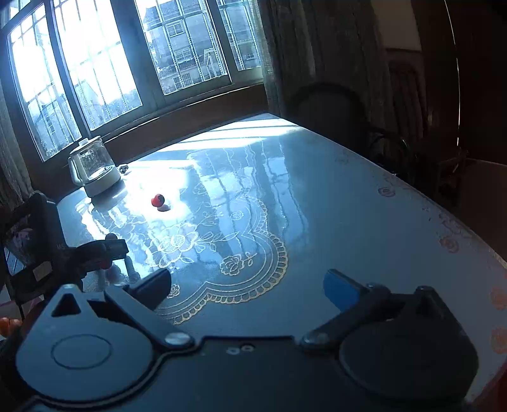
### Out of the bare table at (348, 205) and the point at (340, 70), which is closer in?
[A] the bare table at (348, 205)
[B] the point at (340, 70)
[A]

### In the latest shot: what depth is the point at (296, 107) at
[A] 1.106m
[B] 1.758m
[A]

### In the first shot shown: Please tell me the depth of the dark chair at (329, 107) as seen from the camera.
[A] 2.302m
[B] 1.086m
[B]

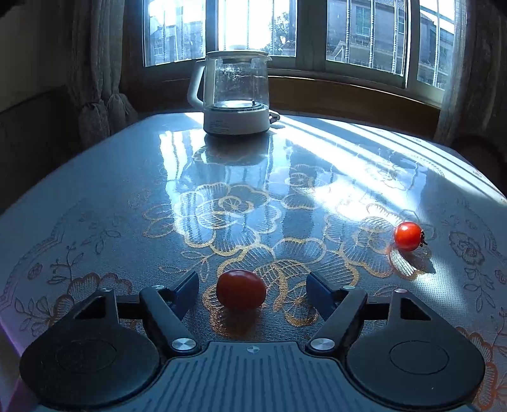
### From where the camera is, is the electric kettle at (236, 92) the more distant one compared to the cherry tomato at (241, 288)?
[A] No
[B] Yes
[B]

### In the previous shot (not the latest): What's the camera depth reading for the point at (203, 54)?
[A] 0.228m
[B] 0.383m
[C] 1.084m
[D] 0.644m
[C]

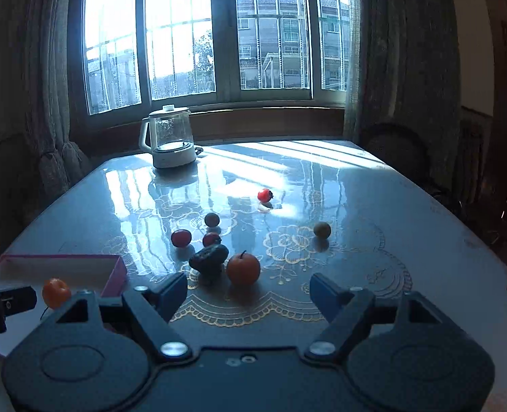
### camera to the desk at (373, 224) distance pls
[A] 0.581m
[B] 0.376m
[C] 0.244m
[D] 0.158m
[B]

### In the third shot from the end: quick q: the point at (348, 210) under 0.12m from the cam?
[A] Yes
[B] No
[B]

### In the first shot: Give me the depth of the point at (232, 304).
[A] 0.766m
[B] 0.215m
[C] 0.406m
[B]

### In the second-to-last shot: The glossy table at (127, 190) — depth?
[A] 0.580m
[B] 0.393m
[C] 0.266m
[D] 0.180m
[C]

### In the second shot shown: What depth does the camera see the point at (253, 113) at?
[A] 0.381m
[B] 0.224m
[A]

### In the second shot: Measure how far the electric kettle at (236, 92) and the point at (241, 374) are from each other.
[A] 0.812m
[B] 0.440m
[B]

